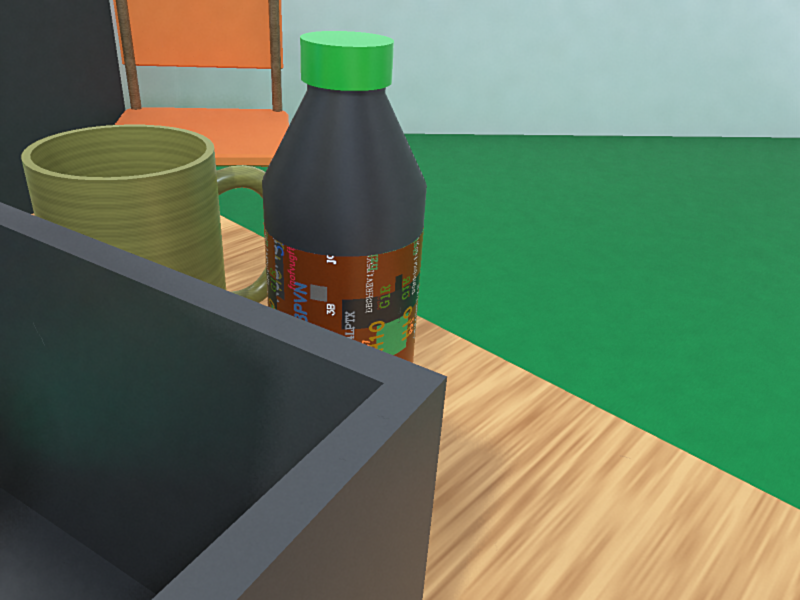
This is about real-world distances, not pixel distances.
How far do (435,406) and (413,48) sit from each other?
3312 millimetres

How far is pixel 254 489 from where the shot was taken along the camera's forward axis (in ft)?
0.514

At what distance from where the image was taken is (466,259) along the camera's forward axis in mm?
2182

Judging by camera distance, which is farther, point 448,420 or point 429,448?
point 448,420

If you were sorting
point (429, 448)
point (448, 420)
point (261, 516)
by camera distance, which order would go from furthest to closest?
point (448, 420), point (429, 448), point (261, 516)

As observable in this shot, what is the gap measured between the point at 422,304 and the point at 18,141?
111.5 centimetres

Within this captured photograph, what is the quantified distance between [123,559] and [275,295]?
3.89 inches

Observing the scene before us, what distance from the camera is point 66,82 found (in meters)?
1.690

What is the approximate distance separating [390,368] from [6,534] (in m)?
0.181

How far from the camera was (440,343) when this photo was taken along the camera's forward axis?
0.350 m

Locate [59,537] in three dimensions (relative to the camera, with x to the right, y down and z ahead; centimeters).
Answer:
(-11.6, 8.1, 22.8)

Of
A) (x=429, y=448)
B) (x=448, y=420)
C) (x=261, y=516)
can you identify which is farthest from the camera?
(x=448, y=420)

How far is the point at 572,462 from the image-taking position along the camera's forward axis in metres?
0.278

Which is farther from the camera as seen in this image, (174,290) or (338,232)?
(338,232)

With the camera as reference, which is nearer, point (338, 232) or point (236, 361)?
point (236, 361)

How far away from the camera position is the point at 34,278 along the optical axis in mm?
170

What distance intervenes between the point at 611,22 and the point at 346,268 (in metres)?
3.506

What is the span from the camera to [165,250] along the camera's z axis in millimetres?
259

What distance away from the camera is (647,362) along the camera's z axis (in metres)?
1.719

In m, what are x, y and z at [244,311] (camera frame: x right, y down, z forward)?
(-0.032, 0.002, 0.138)

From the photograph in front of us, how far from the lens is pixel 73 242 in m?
0.162

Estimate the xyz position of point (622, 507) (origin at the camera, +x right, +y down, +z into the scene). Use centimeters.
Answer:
(8.6, 8.0, 25.8)

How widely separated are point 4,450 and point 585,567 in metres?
0.203
